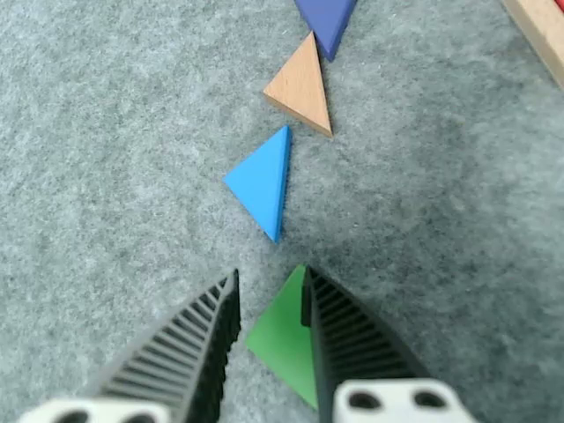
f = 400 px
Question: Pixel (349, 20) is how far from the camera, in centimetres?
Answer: about 17.2 cm

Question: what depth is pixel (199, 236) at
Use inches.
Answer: about 6.8 in

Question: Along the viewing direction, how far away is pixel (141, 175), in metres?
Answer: about 0.189 m

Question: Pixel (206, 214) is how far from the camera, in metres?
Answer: about 0.173 m

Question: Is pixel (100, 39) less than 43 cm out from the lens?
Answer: yes

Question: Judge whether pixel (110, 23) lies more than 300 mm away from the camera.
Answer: no

